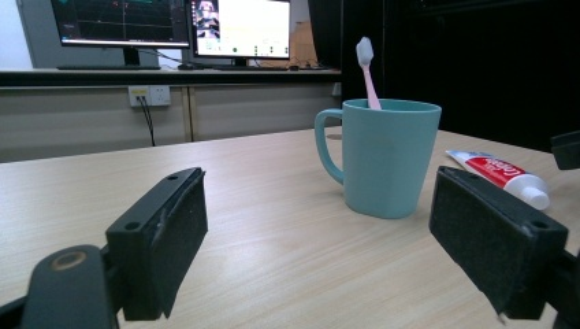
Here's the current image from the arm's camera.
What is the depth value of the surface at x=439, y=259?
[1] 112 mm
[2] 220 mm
[2]
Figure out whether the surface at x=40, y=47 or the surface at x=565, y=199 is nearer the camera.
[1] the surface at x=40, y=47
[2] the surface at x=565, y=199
[2]
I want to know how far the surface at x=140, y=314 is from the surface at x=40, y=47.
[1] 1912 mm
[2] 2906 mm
[2]
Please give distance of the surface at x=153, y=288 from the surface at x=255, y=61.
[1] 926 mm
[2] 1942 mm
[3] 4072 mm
[2]
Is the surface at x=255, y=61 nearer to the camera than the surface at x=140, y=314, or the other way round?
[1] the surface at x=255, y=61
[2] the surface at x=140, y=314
[2]
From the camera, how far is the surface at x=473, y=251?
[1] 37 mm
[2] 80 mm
[2]
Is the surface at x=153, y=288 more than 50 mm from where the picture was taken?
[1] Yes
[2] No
[1]
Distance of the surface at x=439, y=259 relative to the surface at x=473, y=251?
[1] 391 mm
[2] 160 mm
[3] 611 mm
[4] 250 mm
[2]
